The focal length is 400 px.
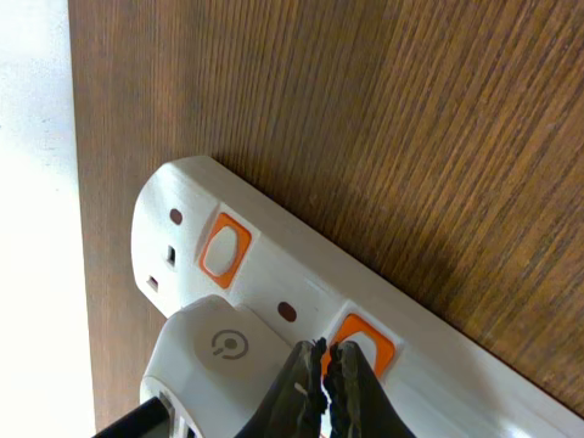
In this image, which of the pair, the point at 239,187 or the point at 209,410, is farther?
the point at 239,187

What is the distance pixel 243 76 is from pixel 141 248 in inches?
3.14

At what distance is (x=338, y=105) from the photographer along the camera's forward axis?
11.9cm

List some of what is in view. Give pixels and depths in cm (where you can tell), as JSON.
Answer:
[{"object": "socket", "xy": [286, 274], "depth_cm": 11.8}, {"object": "switch", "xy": [361, 341]}, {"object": "adapter", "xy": [219, 358], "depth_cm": 10.0}]

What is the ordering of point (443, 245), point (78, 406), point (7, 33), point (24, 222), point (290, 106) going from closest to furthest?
point (443, 245)
point (290, 106)
point (7, 33)
point (24, 222)
point (78, 406)

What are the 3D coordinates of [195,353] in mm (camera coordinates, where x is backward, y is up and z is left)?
(-100, -34, 24)

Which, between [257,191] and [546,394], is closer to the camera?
[546,394]

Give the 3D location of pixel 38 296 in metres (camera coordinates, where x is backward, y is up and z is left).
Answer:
(-0.290, -0.055, 0.178)

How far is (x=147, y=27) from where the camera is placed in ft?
0.57

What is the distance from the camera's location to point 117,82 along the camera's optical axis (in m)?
0.20

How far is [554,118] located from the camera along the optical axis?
0.08m

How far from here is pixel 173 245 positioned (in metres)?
0.15

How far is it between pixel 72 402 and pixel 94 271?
163mm

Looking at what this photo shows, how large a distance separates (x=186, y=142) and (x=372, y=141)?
0.09 meters

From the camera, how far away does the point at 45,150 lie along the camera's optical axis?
24.1 cm

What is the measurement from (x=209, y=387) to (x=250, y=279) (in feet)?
0.12

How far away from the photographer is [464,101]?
0.311ft

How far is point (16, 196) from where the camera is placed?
0.795 feet
